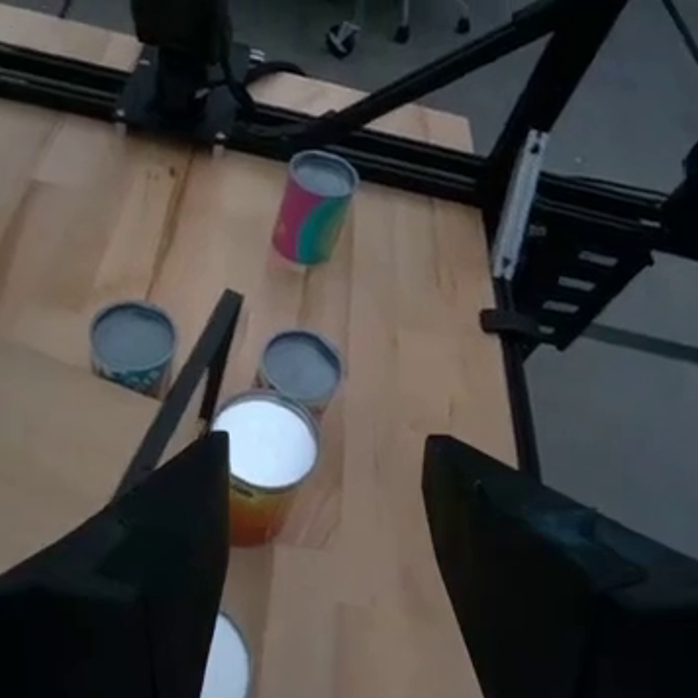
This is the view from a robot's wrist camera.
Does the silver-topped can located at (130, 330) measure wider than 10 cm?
no
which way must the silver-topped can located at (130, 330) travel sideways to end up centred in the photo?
right
